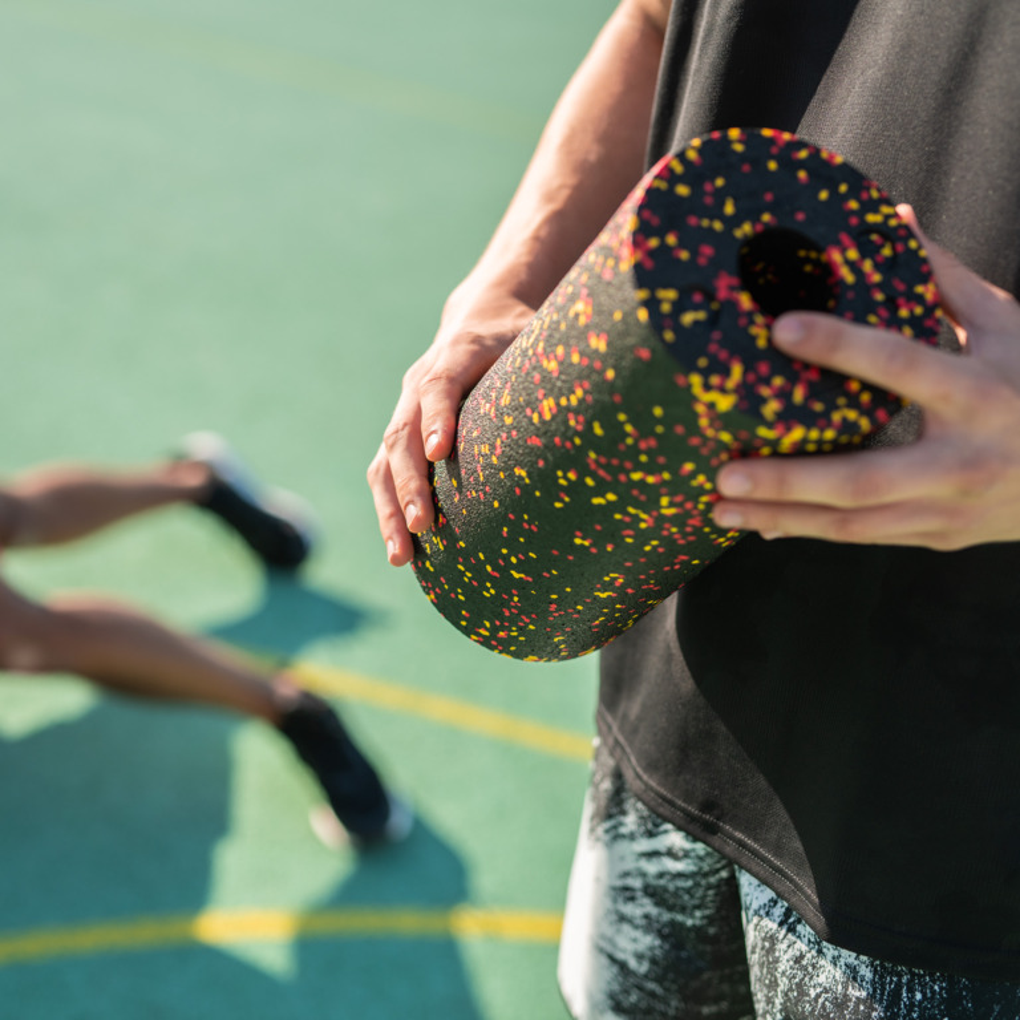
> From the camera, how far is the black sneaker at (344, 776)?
Approx. 228 cm.
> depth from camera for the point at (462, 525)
Approx. 135 cm.
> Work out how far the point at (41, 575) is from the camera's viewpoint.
Approx. 274 cm.
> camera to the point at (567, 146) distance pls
Approx. 156 cm.
